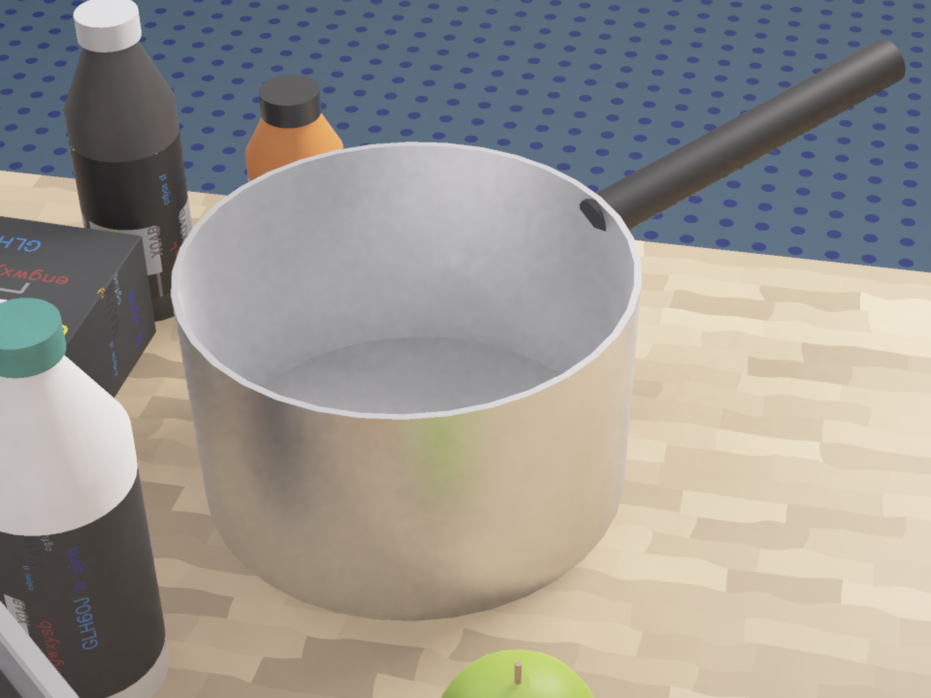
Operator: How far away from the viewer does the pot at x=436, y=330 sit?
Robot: 929mm
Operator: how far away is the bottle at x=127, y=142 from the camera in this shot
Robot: 884mm
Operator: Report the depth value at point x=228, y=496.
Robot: 791mm
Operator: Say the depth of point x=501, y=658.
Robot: 692mm
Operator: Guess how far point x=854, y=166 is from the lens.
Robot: 2180mm
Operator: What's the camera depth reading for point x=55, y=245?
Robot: 900mm
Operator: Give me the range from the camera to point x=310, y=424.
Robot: 721mm
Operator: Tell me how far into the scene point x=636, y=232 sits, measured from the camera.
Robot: 2080mm
